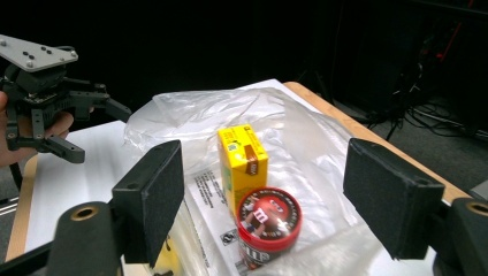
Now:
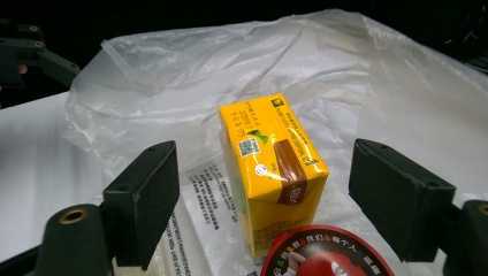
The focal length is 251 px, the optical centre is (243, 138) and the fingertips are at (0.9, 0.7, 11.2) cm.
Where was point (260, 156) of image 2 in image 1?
[237, 151]
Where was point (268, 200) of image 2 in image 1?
[241, 170]
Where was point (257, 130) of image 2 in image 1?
[236, 140]
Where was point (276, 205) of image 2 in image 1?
[245, 174]
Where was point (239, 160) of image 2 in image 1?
[227, 153]
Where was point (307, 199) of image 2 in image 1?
[260, 172]
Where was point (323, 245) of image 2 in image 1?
[268, 194]
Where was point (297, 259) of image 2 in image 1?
[255, 199]
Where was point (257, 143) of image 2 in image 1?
[236, 145]
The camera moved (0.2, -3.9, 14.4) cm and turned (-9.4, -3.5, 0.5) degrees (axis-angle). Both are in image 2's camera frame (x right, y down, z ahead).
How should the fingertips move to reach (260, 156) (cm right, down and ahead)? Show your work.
Match in image 1: (237, 151)
Lens distortion: small
With the camera's turn undone = (237, 151) rotated by (9.4, 3.5, -0.5) degrees = (252, 110)
Disparity in y = 110 - 156 = -46 px
Pixels from centre = 110 - 138 = -28 px
Depth = (focal length × move down - pixels from centre × move ahead) / disparity = (251 × (-3.9) - (-28) × 14.4) / (-46) = (-978.9 - (-403.2)) / (-46) = -575.7 / (-46) = 12.5 cm
Right of the camera = (x - centre x) × depth / focal length = (260 - 243) × 12.5 / 251 = 0.8 cm
Down from the camera = (y - centre y) × depth / focal length = (156 - 138) × 12.5 / 251 = 0.9 cm
Offset = (right, down, depth) - fingertips = (0.8, 0.9, 12.5) - (0.9, 0.7, 11.2) = (-0.1, 0.2, 1.3) cm
Would closing now pinch that exact spot? maybe
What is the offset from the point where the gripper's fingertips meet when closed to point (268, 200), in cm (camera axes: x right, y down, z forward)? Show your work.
Match in image 1: (241, 170)
Lens distortion: small
With the camera's turn undone = (241, 170) rotated by (9.4, 3.5, -0.5) degrees = (256, 129)
Disparity in y = 129 - 200 = -71 px
Pixels from centre = 129 - 138 = -9 px
Depth = (focal length × move down - pixels from centre × move ahead) / disparity = (251 × (-3.9) - (-9) × 14.4) / (-71) = (-978.9 - (-129.6)) / (-71) = -849.3 / (-71) = 12.0 cm
Right of the camera = (x - centre x) × depth / focal length = (268 - 243) × 12.0 / 251 = 1.2 cm
Down from the camera = (y - centre y) × depth / focal length = (200 - 138) × 12.0 / 251 = 3.0 cm
Offset = (right, down, depth) - fingertips = (1.2, 3.0, 12.0) - (0.9, 0.7, 11.2) = (0.3, 2.3, 0.8) cm
Would closing now pinch that exact spot? no
